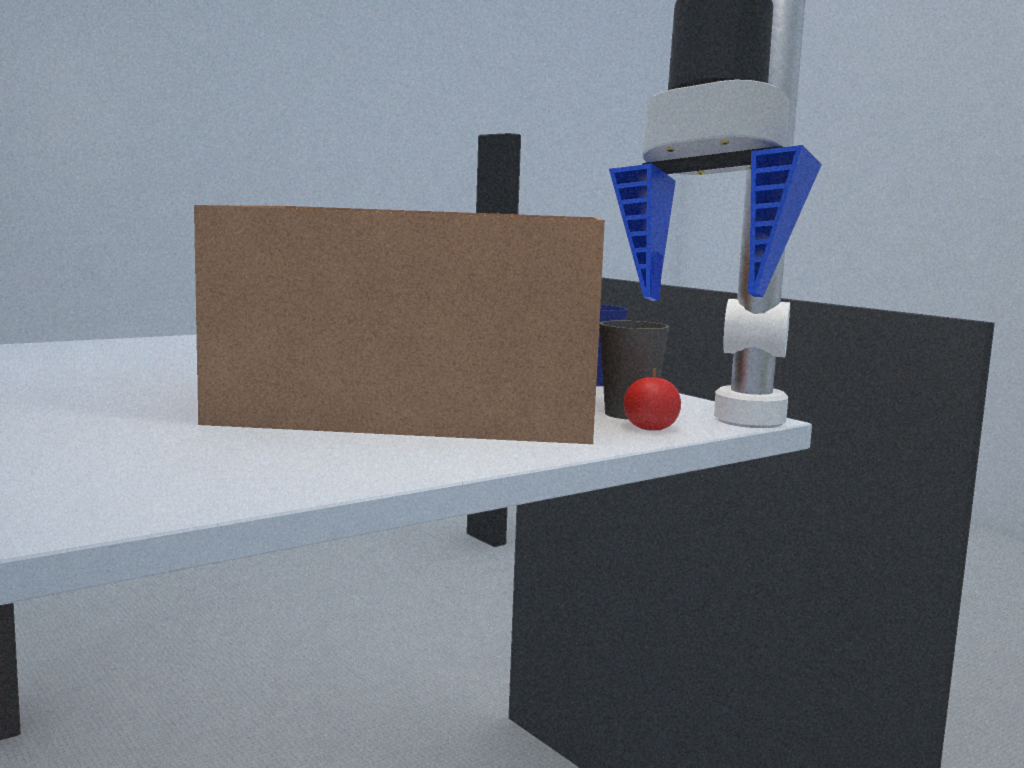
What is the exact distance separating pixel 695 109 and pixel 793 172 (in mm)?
69

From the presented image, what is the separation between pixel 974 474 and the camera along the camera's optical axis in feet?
4.472

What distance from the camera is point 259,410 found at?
1.004 metres

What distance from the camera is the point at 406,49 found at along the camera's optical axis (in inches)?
173.34

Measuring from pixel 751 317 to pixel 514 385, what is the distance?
0.286m

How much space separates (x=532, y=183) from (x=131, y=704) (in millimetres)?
3214

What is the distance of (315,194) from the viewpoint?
432.1 cm

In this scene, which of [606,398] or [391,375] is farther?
[606,398]

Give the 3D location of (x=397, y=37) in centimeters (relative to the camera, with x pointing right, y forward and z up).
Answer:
(-50.3, 437.4, 152.1)

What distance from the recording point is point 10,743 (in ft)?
6.839

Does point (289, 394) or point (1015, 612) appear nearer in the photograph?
point (289, 394)

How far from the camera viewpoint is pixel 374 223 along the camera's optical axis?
96.5 cm

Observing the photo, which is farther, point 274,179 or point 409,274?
point 274,179

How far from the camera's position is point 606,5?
4.842 meters

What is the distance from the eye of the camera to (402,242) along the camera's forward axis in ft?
3.171

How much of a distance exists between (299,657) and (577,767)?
32.19 inches

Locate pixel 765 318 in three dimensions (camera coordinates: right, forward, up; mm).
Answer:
(275, 1079, 71)

